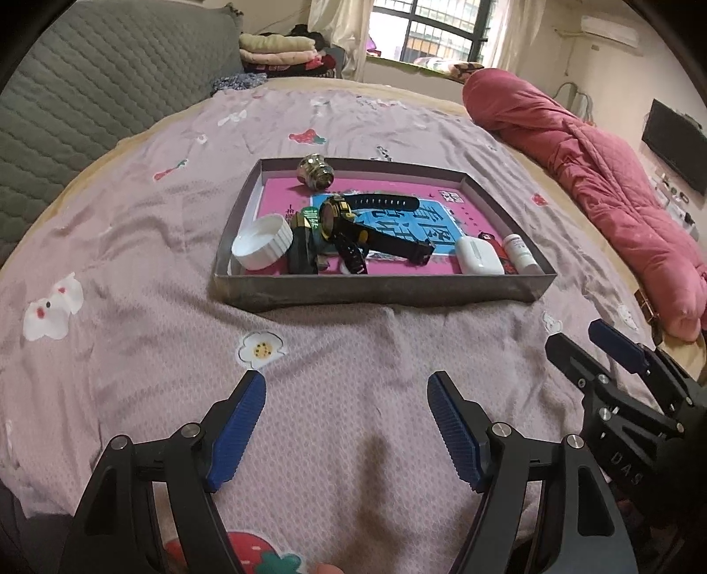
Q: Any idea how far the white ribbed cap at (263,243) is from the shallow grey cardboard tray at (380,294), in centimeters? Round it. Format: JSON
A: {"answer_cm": 9}
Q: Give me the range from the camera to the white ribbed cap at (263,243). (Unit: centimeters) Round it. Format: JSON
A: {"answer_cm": 19}
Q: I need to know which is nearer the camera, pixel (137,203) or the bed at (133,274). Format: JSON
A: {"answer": "bed at (133,274)"}
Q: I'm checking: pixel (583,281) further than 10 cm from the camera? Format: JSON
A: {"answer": true}
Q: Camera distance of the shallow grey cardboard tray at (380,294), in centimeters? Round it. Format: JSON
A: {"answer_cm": 20}
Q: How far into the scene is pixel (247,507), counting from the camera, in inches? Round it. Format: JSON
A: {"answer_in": 4}
